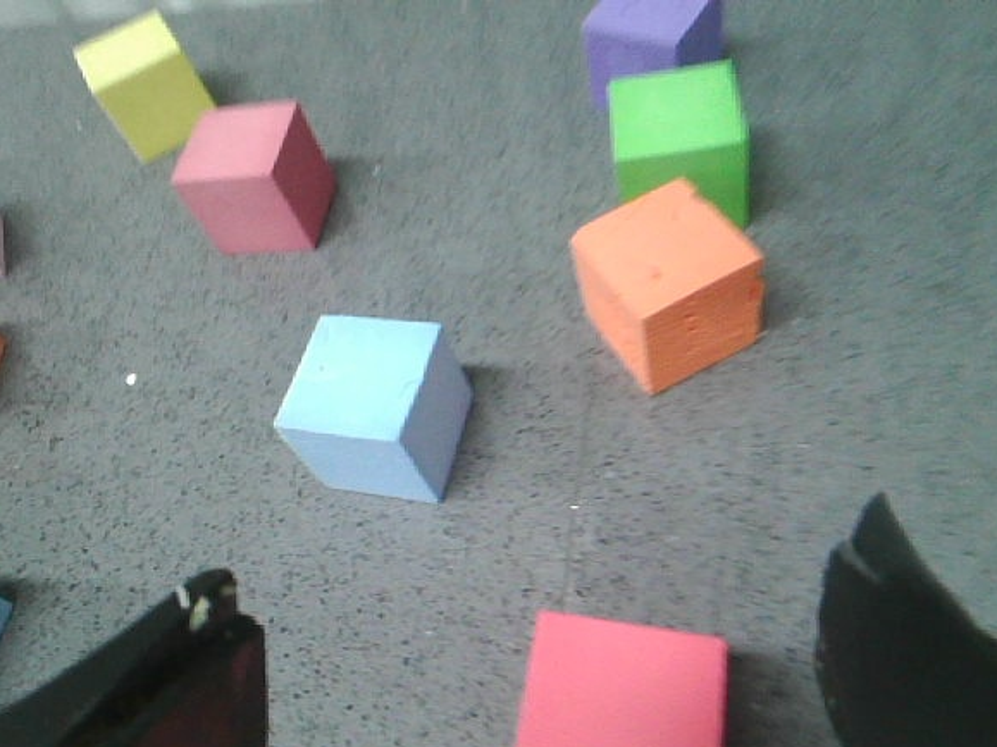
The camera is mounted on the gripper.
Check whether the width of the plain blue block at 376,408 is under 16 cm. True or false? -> true
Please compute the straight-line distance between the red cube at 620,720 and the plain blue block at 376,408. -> The direct distance between the red cube at 620,720 and the plain blue block at 376,408 works out to 15.8 cm.
